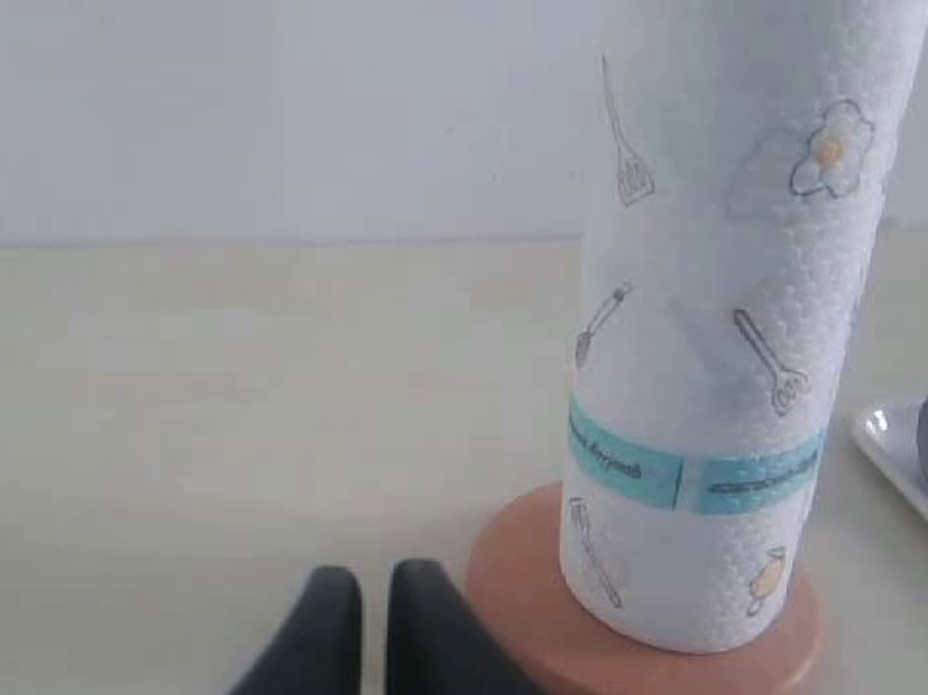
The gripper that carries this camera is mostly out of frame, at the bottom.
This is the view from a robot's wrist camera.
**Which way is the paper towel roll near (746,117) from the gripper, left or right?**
right

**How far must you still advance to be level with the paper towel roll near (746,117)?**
roughly 117 mm

